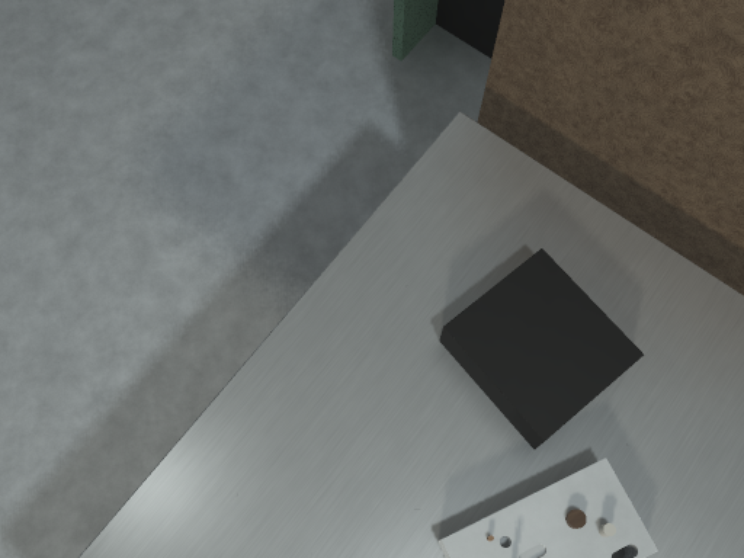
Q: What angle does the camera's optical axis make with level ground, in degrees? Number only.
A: 69
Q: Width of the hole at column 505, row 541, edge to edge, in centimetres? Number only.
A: 1.3
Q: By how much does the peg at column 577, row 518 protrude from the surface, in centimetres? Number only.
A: 1.2
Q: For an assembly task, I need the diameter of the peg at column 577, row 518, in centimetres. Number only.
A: 2.1
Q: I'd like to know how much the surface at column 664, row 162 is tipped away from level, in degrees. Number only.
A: 90
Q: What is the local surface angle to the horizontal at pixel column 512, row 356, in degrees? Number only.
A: 0
